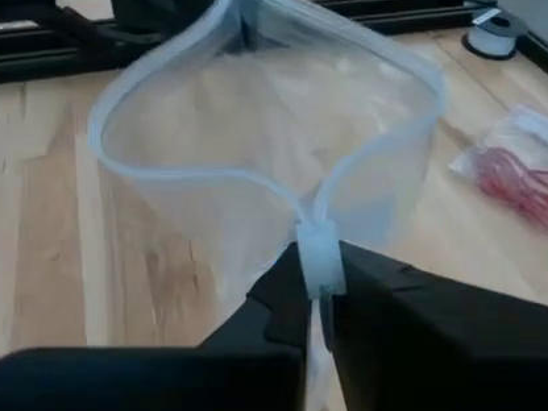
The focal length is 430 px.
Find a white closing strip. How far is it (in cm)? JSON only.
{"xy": [320, 254], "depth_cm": 9.2}
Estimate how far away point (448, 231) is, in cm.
34.3
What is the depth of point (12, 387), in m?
0.035
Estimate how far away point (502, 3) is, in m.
2.333
